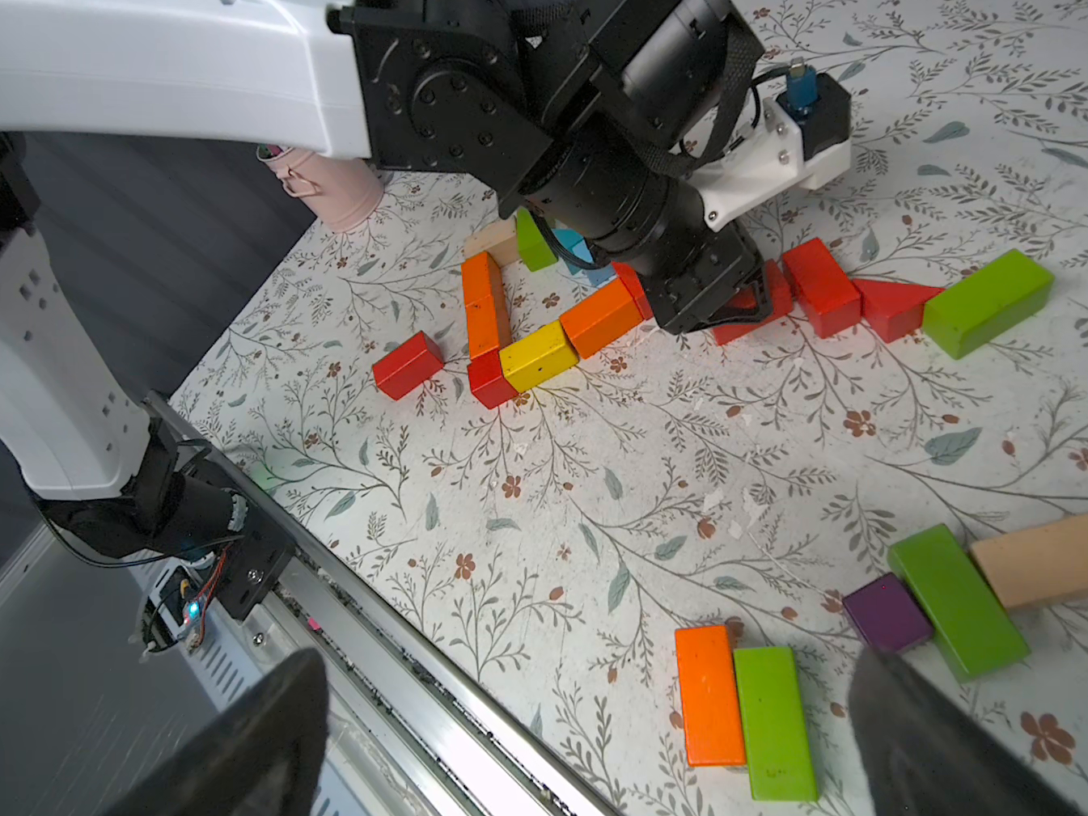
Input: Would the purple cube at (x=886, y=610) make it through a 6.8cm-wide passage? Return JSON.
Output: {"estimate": true}
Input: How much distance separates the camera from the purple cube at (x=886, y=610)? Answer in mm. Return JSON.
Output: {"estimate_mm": 270}
